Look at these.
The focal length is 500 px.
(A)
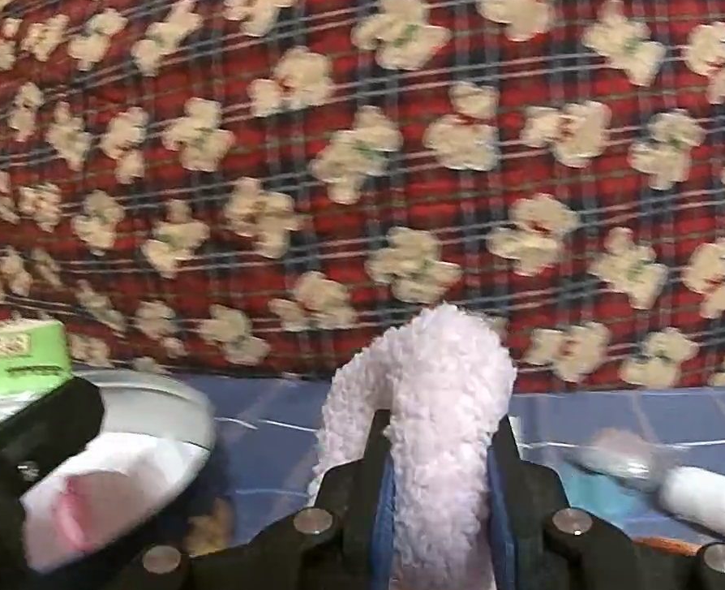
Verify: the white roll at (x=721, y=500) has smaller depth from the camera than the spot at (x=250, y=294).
yes
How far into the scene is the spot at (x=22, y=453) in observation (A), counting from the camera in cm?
9.6 cm
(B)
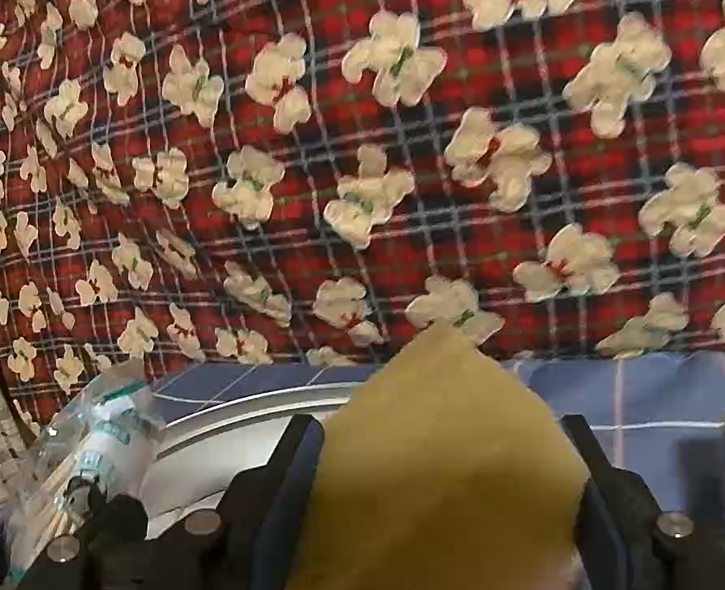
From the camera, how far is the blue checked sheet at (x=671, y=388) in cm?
30.6 cm
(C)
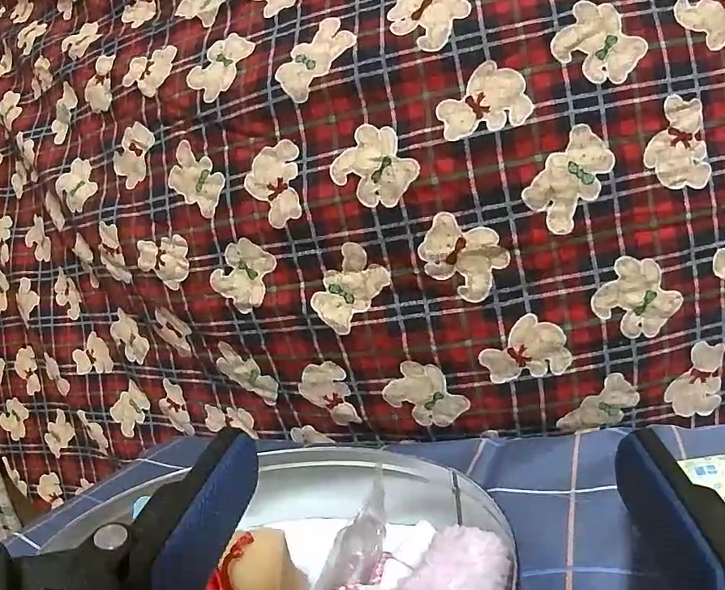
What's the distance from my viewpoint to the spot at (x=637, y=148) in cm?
32.9 cm
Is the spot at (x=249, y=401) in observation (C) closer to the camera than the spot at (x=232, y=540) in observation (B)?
no
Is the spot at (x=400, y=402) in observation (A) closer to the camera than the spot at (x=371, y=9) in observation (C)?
yes
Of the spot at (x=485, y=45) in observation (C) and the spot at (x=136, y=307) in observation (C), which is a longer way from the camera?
the spot at (x=136, y=307) in observation (C)
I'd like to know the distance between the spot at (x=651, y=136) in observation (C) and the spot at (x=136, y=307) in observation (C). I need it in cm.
56.4 cm
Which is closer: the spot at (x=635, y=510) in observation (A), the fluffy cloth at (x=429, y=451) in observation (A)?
the fluffy cloth at (x=429, y=451) in observation (A)
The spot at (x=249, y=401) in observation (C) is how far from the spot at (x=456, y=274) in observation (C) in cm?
27.7 cm
